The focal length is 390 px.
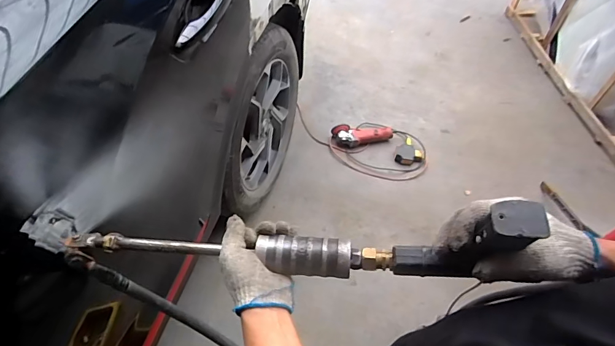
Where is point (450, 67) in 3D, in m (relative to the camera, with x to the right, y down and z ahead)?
(0.819, -0.602, 2.221)

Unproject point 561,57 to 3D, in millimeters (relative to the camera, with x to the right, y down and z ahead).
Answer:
(1371, -622, 2100)

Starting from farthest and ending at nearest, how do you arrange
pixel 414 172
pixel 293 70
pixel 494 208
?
1. pixel 414 172
2. pixel 293 70
3. pixel 494 208

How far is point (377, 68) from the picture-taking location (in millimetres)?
2177

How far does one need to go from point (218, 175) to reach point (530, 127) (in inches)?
62.17

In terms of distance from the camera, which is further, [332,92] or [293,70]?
[332,92]

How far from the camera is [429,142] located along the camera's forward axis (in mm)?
1846

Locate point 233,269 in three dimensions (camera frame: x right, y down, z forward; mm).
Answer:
(-85, 111, 448)

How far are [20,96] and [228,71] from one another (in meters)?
0.703

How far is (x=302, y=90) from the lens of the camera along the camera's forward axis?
2006 mm

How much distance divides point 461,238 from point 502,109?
187.1 centimetres

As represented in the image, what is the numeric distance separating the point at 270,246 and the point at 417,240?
1.209 meters

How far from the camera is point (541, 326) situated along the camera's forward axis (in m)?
0.313

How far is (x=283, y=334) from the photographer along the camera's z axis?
42.0 centimetres

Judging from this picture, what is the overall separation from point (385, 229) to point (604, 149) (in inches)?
46.78

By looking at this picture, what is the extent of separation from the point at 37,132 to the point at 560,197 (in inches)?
73.70

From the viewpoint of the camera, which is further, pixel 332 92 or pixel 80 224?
pixel 332 92

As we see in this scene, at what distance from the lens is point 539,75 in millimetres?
2194

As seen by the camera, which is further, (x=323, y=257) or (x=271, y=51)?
(x=271, y=51)

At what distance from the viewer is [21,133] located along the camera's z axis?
472mm

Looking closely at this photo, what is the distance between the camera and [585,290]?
1.102 feet

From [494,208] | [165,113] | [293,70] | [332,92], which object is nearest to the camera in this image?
[494,208]

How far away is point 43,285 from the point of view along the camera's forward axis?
108.6 centimetres
